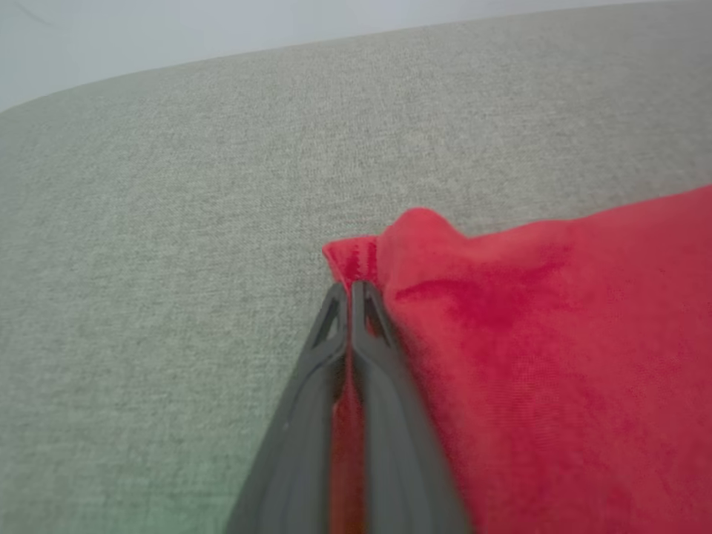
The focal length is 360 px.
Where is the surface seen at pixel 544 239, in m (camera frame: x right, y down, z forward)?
(0.056, -0.008, 0.109)

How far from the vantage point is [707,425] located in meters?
0.078

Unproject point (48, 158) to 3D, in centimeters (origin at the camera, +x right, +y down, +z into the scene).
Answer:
(-16.3, -5.8, 18.4)

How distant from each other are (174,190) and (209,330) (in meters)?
0.072

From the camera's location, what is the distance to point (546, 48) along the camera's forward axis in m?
0.188

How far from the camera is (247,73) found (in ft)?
0.689

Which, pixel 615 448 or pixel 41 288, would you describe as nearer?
pixel 615 448

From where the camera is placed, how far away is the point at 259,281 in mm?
114

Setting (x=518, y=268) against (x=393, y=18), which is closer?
(x=518, y=268)

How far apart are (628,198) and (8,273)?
0.228 m

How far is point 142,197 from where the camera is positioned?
0.148 m

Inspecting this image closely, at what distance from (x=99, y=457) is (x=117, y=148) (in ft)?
0.490

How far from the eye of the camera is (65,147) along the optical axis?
188mm

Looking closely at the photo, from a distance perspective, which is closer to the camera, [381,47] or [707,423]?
[707,423]

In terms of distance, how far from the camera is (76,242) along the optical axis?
13.7 cm

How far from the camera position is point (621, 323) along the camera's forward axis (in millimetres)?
95

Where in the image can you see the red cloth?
[612, 333]

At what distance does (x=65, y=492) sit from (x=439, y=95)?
7.69 inches
